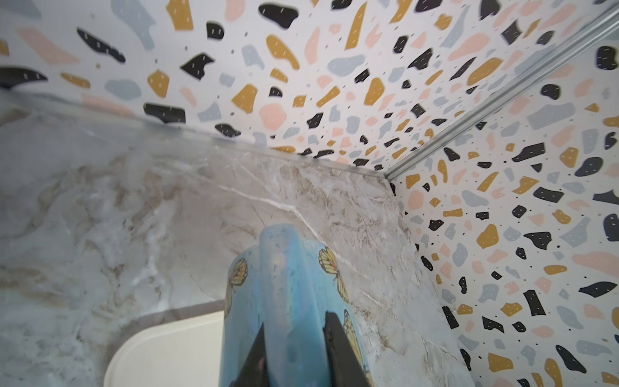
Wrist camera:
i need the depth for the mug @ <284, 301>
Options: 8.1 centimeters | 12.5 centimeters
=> 8.1 centimeters
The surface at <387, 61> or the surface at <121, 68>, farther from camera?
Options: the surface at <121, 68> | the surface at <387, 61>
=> the surface at <387, 61>
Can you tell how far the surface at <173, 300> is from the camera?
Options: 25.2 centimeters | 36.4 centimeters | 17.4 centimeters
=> 25.2 centimeters
